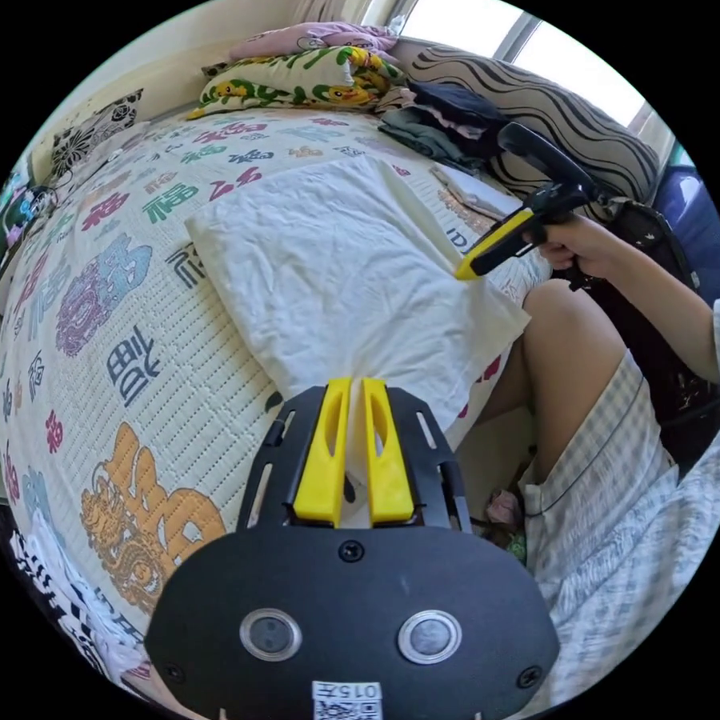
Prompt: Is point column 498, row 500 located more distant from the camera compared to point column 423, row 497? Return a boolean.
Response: true

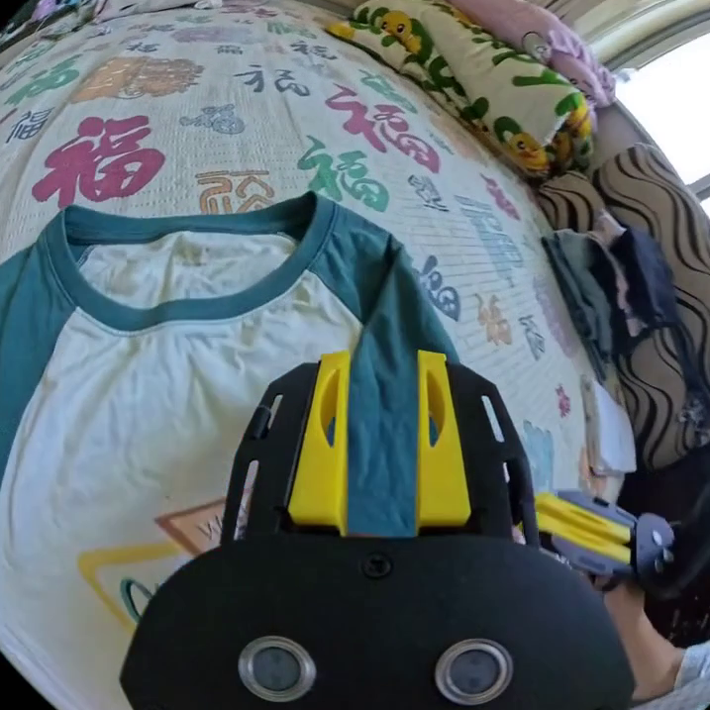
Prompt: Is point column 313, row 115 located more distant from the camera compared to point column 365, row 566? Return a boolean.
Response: true

